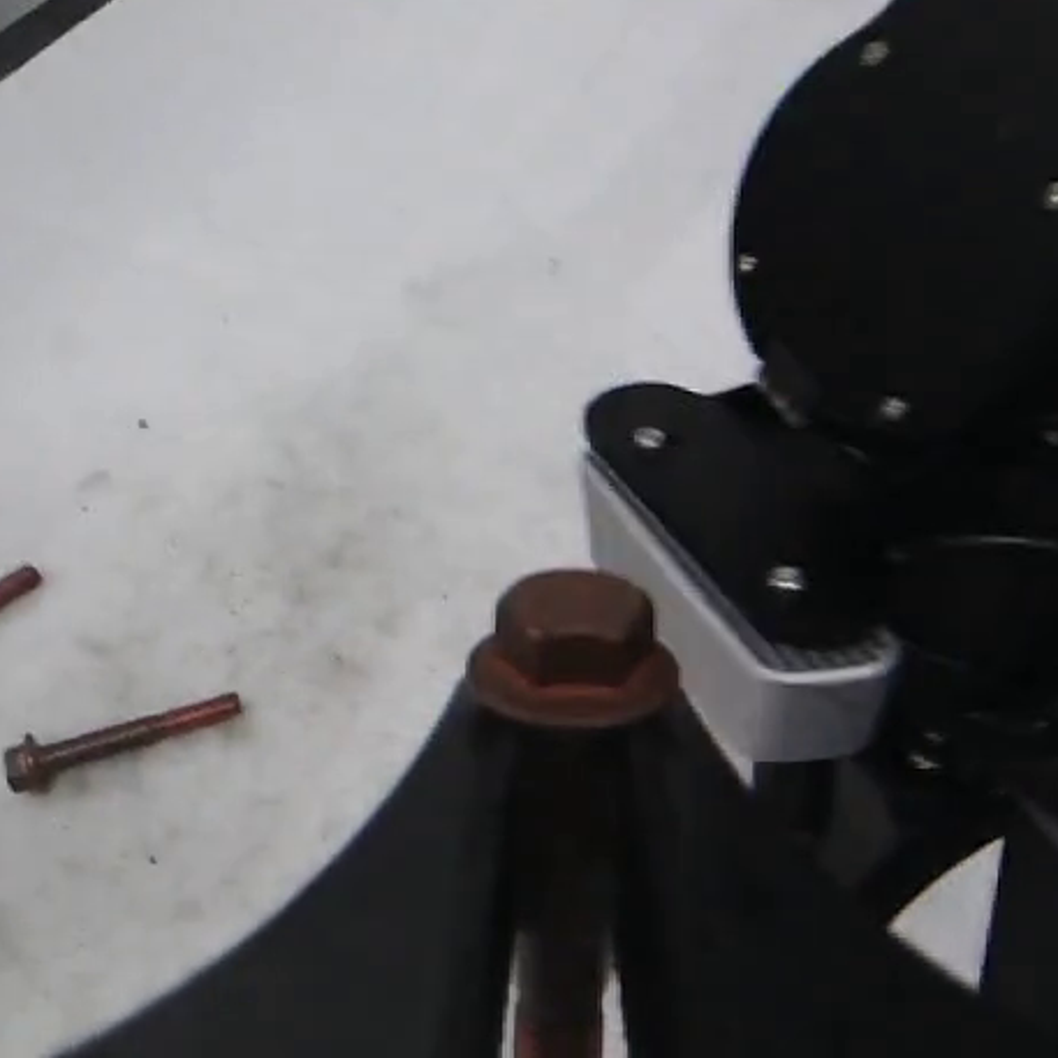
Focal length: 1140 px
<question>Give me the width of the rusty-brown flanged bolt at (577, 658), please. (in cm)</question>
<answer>Approx. 1.8 cm</answer>
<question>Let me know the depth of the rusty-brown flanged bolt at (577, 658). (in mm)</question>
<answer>Approx. 103 mm</answer>
